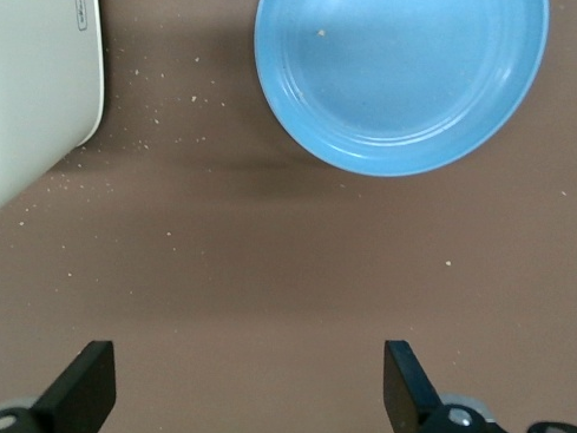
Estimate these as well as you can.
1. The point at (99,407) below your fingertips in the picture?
yes
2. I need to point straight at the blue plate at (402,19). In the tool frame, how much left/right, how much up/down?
right: 9.7 cm; up: 16.0 cm
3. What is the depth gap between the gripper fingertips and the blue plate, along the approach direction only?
17.5 cm
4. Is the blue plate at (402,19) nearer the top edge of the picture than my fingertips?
yes
